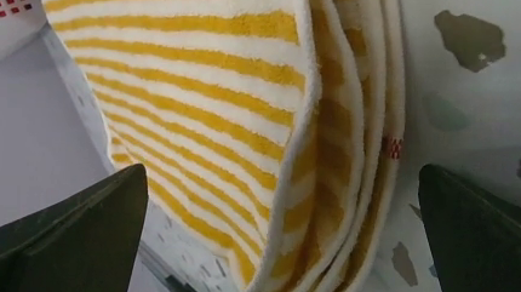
If the jaws kept going straight ahead, would they pass within 10 mm of the striped towel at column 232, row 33? no
would 20 mm of forward travel leave the gripper short of the striped towel yes
